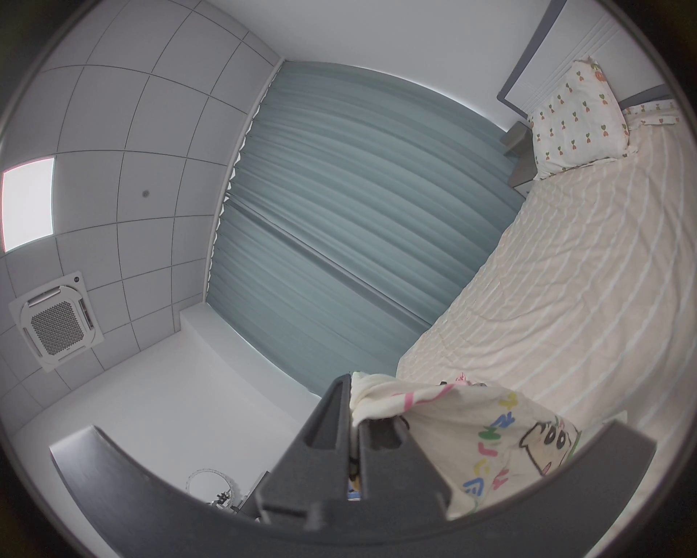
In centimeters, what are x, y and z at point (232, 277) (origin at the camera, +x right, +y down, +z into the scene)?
(-144.2, -3.1, 213.3)

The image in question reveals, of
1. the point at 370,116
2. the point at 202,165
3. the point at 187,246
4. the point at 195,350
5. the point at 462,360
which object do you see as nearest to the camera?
the point at 462,360

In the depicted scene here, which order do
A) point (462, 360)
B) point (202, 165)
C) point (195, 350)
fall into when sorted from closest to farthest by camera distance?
point (462, 360), point (202, 165), point (195, 350)

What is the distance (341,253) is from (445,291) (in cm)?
93.5

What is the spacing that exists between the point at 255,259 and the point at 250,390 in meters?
1.582

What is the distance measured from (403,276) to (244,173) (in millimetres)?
1950

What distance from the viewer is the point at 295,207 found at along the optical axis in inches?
64.49

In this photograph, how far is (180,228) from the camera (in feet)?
5.159

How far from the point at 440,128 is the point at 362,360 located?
2203 mm

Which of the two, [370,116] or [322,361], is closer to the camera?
[370,116]

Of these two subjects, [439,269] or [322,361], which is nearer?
[439,269]

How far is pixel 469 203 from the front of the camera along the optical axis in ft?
3.965

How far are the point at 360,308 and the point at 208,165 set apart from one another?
2125 mm

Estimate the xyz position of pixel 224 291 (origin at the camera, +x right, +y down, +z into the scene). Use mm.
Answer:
(-1659, 158, 2258)

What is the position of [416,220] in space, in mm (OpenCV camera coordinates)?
(535, -454, 1371)

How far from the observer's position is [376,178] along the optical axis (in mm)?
1373

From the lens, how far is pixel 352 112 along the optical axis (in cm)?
124.8

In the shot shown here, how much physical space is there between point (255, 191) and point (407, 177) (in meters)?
1.492

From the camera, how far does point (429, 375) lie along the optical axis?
0.890 m

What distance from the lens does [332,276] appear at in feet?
5.593

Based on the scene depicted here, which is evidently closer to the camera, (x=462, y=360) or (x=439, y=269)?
(x=462, y=360)

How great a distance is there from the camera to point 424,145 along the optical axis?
3.887ft

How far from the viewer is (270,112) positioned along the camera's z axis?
4.707 ft
